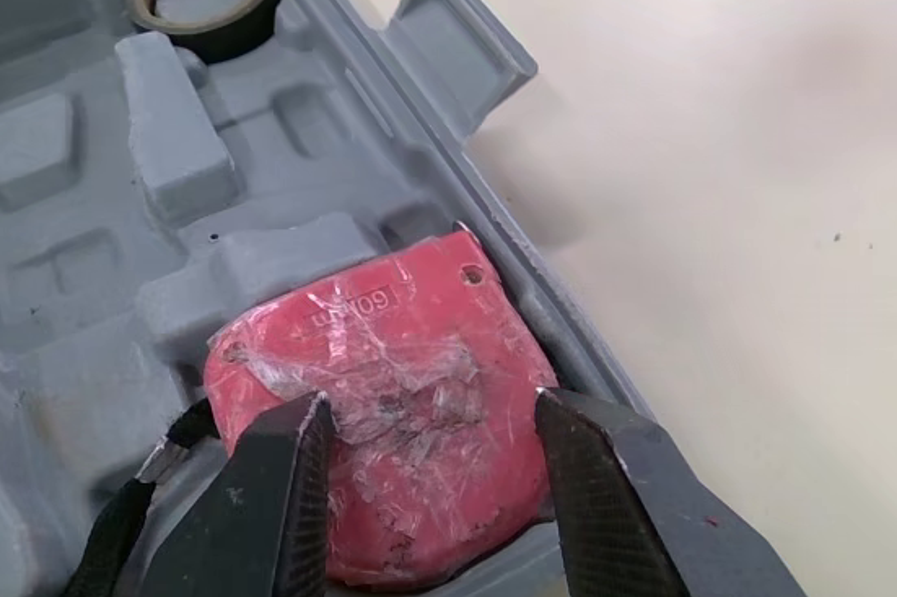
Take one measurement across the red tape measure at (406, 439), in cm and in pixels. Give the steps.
True size ≈ 5.5 cm
Edges: (313, 281), (476, 557)
Size in the image = √((476 - 313)² + (557 - 281)²) = 321 px
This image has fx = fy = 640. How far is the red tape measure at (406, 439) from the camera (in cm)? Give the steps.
Distance from the camera = focal length × true size / size in the image = 640 × 5.5 / 321 = 11.0 cm
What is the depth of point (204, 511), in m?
0.068
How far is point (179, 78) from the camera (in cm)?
15.6
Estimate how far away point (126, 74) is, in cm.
15.5
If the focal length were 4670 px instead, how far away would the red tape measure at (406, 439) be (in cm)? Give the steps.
Distance from the camera = focal length × true size / size in the image = 4670 × 5.5 / 321 = 80.0 cm
